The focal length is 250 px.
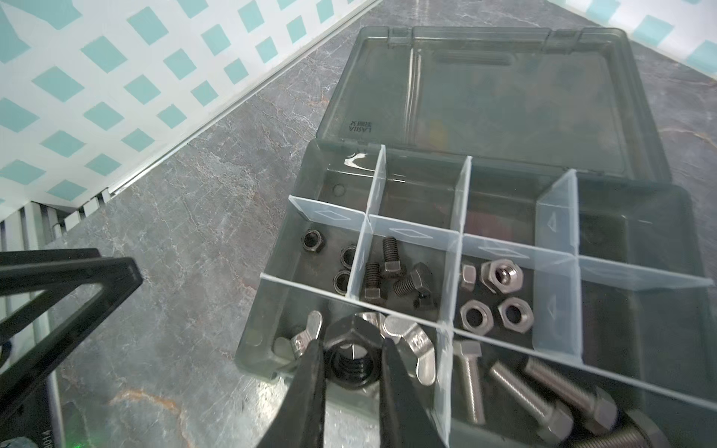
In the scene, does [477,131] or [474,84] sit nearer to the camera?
[477,131]

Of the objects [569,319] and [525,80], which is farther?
[525,80]

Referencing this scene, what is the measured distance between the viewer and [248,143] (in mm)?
327

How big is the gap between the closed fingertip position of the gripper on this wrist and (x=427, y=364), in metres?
0.134

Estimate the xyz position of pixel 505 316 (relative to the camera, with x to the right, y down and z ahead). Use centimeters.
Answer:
(12.2, 7.6, 19.9)

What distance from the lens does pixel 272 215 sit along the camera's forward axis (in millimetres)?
284

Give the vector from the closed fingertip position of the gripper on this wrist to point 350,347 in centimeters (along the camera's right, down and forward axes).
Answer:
(0.0, -0.5, -0.3)

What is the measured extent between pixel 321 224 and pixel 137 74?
1.048ft

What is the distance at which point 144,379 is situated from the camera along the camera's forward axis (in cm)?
24.4

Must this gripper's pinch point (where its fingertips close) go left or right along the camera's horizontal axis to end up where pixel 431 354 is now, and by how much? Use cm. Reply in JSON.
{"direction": "right", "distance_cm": 6.4}

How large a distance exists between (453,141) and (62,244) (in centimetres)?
49.7

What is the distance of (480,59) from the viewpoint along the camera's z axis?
0.308 metres

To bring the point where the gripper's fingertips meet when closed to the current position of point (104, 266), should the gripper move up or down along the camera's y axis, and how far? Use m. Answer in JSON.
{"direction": "up", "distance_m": 0.027}

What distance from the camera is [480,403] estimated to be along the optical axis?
0.179m

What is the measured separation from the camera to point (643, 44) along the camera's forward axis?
280 millimetres

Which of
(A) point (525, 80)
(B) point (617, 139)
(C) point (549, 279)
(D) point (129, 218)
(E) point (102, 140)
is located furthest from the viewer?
(E) point (102, 140)

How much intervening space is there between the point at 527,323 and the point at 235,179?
12.82 inches

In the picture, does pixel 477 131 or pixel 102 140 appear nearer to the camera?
pixel 477 131

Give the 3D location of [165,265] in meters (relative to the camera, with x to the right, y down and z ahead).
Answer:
(-0.211, 0.054, 0.285)

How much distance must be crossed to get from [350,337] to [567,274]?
0.555ft

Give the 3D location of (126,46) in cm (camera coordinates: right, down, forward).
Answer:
(-27.8, -19.4, 30.8)

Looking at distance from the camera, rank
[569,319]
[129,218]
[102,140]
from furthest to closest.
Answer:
[102,140] → [129,218] → [569,319]

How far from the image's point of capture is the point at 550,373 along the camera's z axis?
179mm

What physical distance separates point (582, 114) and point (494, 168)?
5.65 inches

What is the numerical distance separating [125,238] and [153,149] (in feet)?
0.552

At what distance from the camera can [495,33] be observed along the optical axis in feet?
1.009

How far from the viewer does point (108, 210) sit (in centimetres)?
32.6
